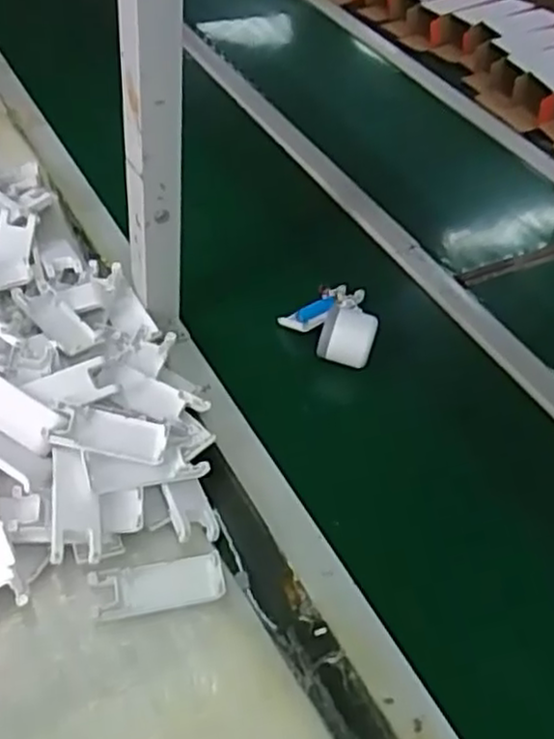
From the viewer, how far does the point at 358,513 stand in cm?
80.4

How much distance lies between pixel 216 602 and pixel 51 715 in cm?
14.2

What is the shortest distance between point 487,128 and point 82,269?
0.817m

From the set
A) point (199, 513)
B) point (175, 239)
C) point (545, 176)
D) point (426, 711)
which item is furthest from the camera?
point (545, 176)

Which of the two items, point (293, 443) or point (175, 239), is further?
point (293, 443)

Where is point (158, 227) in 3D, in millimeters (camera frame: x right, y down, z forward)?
(-115, -137, 690)

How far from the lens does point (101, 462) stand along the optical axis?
59.8 centimetres

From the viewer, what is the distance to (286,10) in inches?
60.49

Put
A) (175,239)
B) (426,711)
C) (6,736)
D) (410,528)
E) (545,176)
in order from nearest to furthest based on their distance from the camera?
(6,736), (426,711), (175,239), (410,528), (545,176)

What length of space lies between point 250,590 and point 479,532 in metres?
0.291

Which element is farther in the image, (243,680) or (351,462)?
(351,462)

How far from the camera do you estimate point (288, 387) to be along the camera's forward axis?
808mm

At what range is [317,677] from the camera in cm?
54.9

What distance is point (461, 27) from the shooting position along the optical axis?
136.6 centimetres

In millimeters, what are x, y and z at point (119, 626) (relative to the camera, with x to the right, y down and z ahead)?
(-121, 197, 549)

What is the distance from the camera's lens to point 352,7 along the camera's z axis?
147.0 centimetres

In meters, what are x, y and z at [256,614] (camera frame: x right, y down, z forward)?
(-0.017, 0.196, 0.573)

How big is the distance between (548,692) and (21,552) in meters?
0.505

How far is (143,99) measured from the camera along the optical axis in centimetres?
58.9

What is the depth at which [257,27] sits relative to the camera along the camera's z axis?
5.181 ft

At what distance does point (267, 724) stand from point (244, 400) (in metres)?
0.381

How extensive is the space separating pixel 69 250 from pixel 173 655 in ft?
1.477

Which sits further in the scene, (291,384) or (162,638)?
(291,384)
